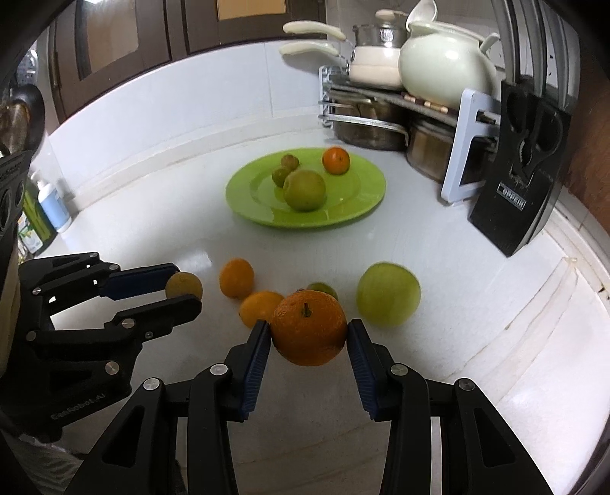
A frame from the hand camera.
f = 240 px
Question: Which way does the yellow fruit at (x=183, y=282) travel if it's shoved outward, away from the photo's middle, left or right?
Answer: Left.

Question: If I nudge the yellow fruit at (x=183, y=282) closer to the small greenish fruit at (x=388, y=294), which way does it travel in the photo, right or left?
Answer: Right.

